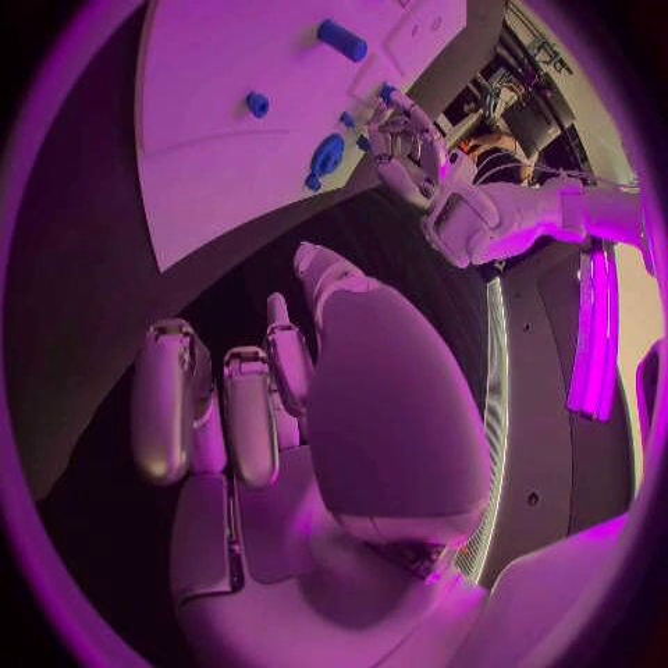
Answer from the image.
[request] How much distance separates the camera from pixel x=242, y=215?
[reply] Roughly 208 mm.
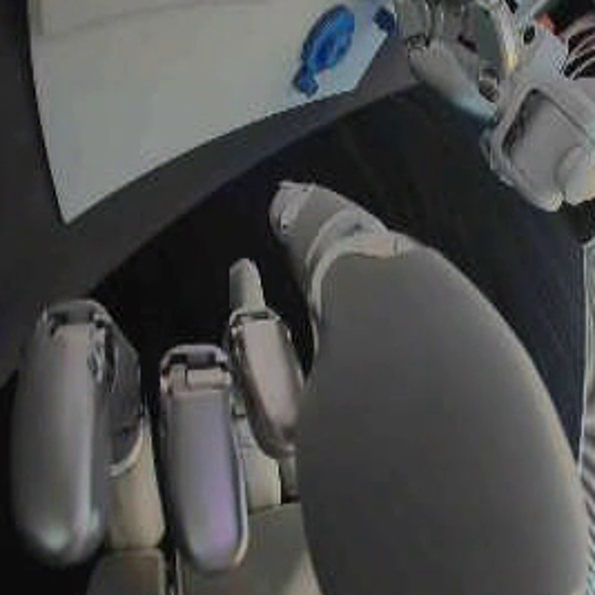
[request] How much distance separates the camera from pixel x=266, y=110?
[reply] Roughly 290 mm.
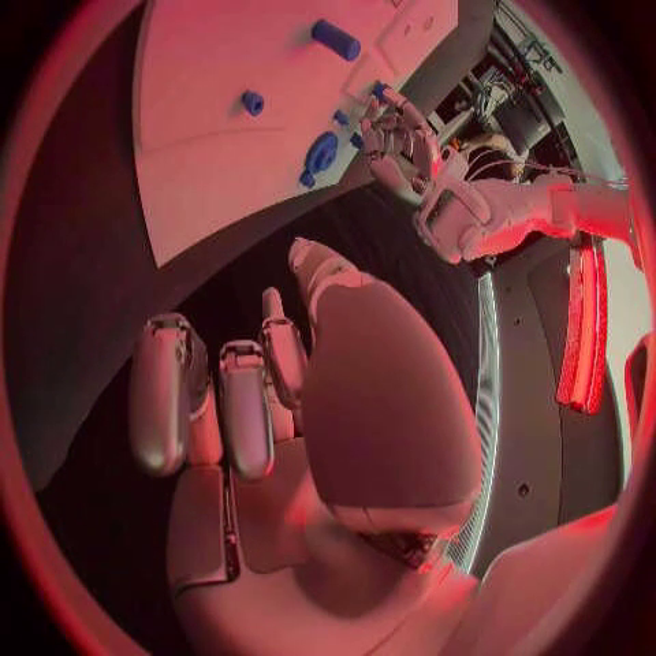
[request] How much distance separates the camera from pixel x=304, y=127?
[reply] Roughly 173 mm.
